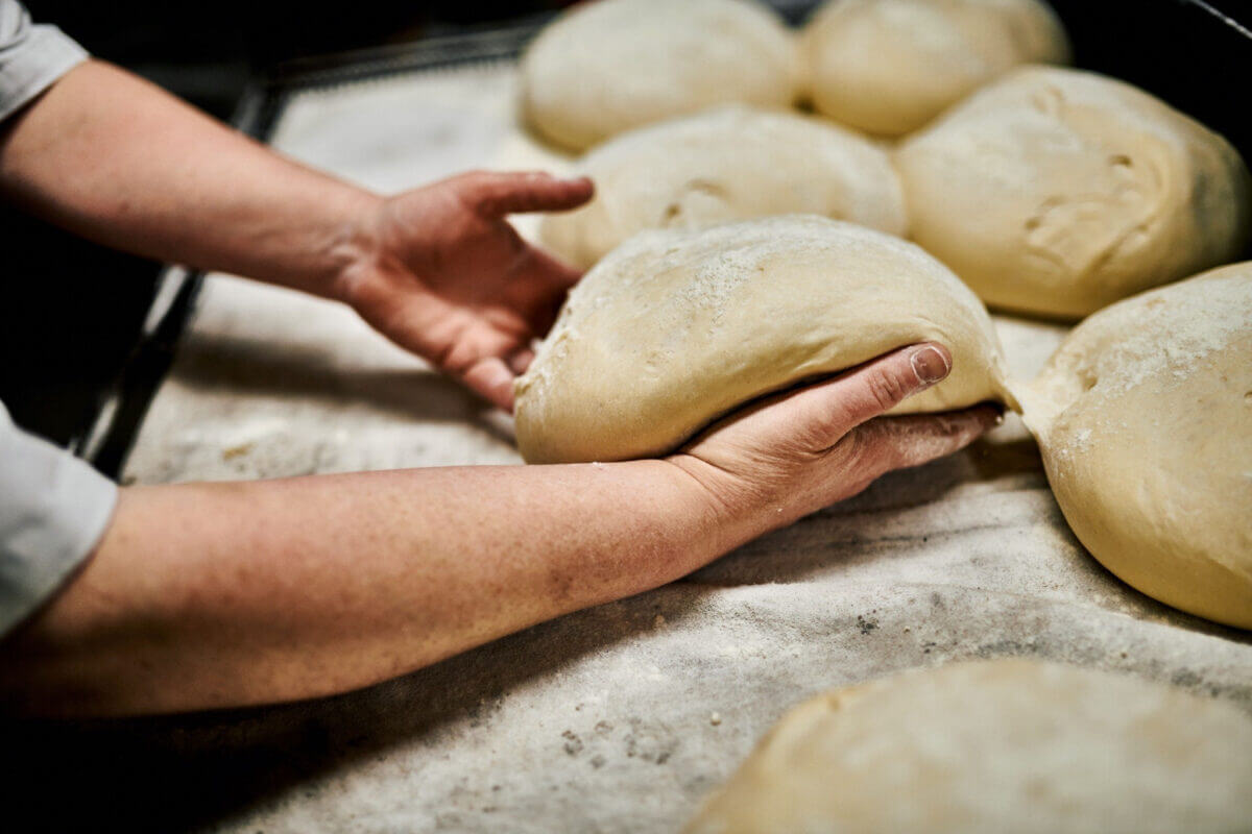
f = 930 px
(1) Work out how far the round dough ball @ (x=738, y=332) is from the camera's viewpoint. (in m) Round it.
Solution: around 0.49 metres
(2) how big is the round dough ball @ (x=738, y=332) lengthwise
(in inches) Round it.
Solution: around 10 inches
